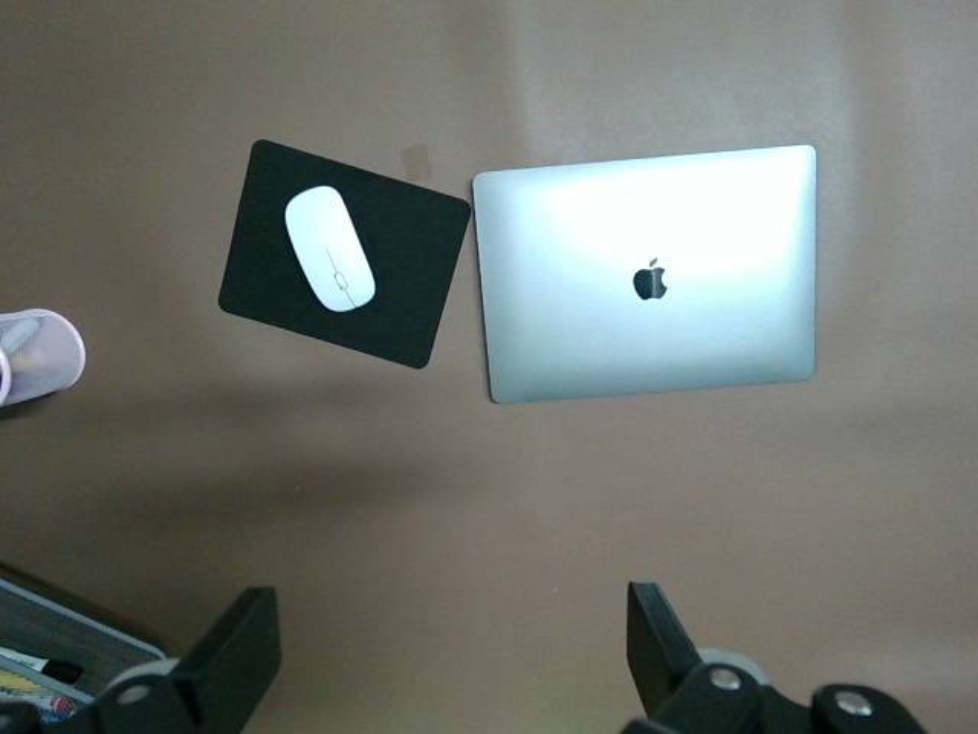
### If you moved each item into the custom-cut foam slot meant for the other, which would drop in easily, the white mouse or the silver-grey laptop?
The white mouse.

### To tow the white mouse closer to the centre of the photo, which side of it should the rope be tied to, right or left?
Right.

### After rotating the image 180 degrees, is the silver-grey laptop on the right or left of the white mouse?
Left.

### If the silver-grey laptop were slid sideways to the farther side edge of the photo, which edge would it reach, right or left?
Left.

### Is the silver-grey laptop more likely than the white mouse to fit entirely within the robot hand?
No.

